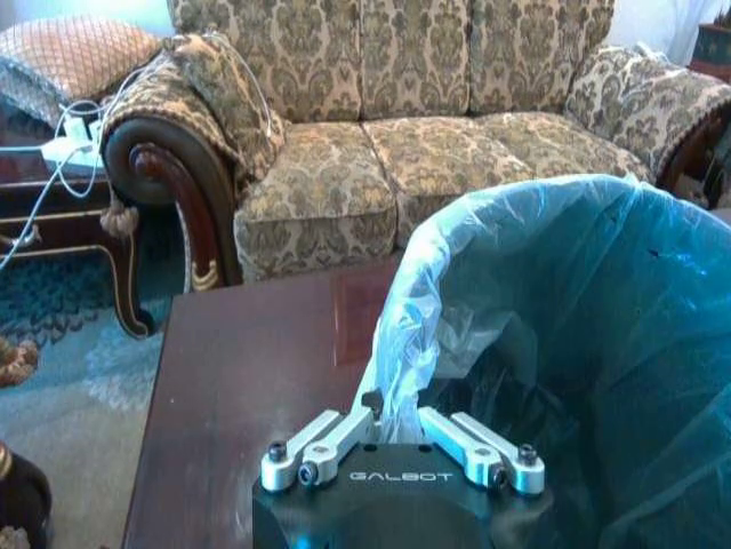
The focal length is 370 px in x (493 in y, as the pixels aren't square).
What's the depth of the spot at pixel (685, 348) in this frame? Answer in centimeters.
24.7cm.
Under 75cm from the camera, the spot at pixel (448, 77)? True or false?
False.
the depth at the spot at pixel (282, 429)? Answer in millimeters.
571mm.
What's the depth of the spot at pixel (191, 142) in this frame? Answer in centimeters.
104.3cm.
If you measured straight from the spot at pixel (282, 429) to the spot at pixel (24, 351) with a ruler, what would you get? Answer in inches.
28.8in.
